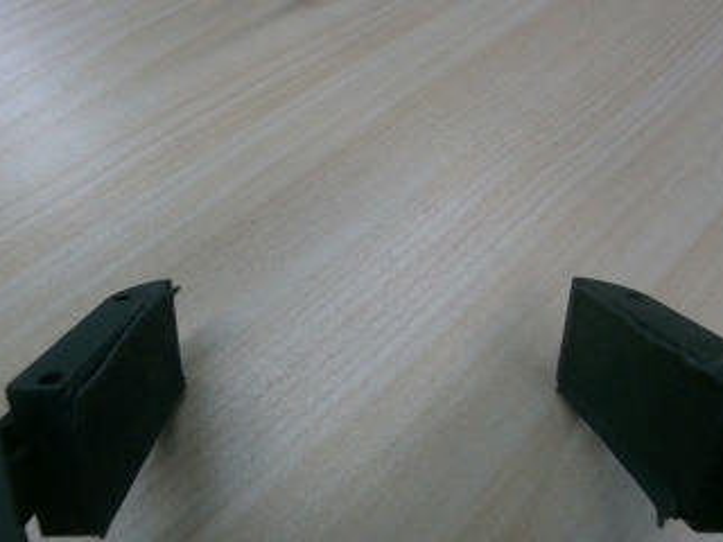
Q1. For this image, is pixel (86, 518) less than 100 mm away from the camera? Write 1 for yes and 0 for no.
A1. 1

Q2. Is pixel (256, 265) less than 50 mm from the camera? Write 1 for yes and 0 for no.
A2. 0

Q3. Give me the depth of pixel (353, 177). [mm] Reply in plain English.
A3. The camera is 132 mm from pixel (353, 177).

